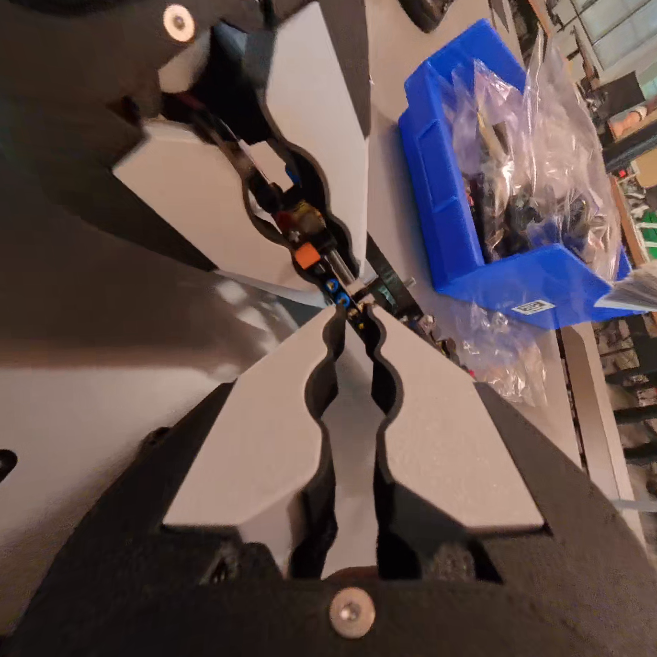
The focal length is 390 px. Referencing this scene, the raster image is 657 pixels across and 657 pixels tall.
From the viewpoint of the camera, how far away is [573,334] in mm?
548

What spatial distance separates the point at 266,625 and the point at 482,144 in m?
0.368

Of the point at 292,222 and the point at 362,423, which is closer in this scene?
the point at 292,222

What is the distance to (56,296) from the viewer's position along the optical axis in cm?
14.9

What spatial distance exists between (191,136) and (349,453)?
0.165 m

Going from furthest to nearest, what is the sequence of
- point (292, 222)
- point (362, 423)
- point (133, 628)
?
1. point (362, 423)
2. point (292, 222)
3. point (133, 628)

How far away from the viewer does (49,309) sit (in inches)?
5.76

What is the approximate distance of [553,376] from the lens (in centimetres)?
44.2

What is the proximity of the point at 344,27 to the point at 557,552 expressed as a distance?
129mm

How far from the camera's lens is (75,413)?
140mm

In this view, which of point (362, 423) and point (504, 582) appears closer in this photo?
point (504, 582)

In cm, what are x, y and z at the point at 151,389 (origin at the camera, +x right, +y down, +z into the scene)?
(-6.9, 2.4, 15.8)

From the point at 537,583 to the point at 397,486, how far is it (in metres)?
0.025

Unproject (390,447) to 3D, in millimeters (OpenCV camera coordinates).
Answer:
(13, 24, 76)

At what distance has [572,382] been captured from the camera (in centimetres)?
48.2

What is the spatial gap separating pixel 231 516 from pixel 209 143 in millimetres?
92

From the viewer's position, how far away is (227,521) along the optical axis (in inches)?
2.52

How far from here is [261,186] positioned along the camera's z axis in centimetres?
15.8

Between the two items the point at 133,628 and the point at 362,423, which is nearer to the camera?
the point at 133,628

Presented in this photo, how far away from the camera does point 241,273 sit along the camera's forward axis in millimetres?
136

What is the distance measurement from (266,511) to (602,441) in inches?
22.82

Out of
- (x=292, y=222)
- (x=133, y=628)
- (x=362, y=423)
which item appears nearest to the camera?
(x=133, y=628)

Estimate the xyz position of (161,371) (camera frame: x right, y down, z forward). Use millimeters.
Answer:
(-67, 18, 162)
